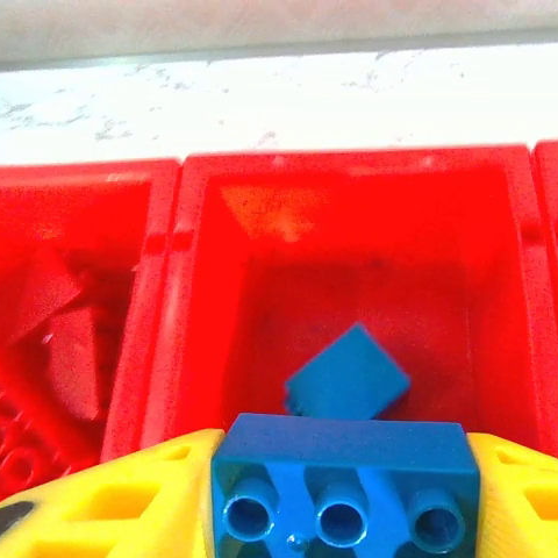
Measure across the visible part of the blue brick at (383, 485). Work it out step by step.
Real span ≈ 4.6 cm
Opposite edges: (212, 485), (479, 485)
Apparent span = 479 − 212 = 267 px
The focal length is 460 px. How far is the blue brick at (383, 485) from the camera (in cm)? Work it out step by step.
Distance = focal length × real span ÷ apparent span = 460 × 4.6 ÷ 267 = 7.9 cm
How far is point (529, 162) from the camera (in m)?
0.150
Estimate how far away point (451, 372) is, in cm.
20.3
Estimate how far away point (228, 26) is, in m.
0.289
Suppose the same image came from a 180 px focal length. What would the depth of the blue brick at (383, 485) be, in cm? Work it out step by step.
Distance = focal length × real span ÷ apparent span = 180 × 4.6 ÷ 267 = 3.1 cm
